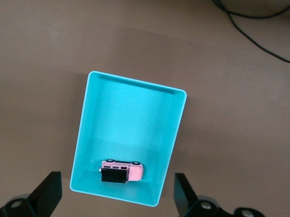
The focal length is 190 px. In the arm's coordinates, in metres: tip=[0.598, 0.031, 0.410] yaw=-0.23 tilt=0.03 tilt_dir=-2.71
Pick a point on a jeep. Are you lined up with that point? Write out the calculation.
Jeep: pixel (122, 171)
Spot straight below the gripper: (130, 108)
Gap right in the picture ~ -0.023 m
Gap up in the picture ~ -0.176 m
Picture right, in the arm's axes = (cos(yaw), sin(yaw)) = (cos(-0.23), sin(-0.23)) = (0.974, -0.228)
Picture up, in the arm's axes = (-sin(yaw), cos(yaw)) = (0.228, 0.974)
Move = gap right * picture right + gap up * picture up = -0.023 * (0.974, -0.228) + (-0.176) * (0.228, 0.974) = (-0.063, -0.166) m
Goal = tip + move = (0.598, 0.031) + (-0.063, -0.166) = (0.535, -0.135) m
Distance to move = sqrt((-0.063)**2 + (-0.166)**2) = 0.178 m
Lined up (within 0.02 m)? 0.178 >= 0.02, so no
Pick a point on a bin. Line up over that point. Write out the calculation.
Bin: pixel (83, 136)
Spot straight below the gripper: (130, 108)
Gap right in the picture ~ -0.127 m
Gap up in the picture ~ -0.070 m
Picture right, in the arm's axes = (cos(yaw), sin(yaw)) = (cos(-0.23), sin(-0.23)) = (0.974, -0.228)
Picture up, in the arm's axes = (-sin(yaw), cos(yaw)) = (0.228, 0.974)
Move = gap right * picture right + gap up * picture up = -0.127 * (0.974, -0.228) + (-0.070) * (0.228, 0.974) = (-0.140, -0.039) m
Goal = tip + move = (0.598, 0.031) + (-0.140, -0.039) = (0.458, -0.008) m
Distance to move = sqrt((-0.140)**2 + (-0.039)**2) = 0.145 m
Lined up before moving (within 0.02 m)? 0.145 >= 0.02, so no
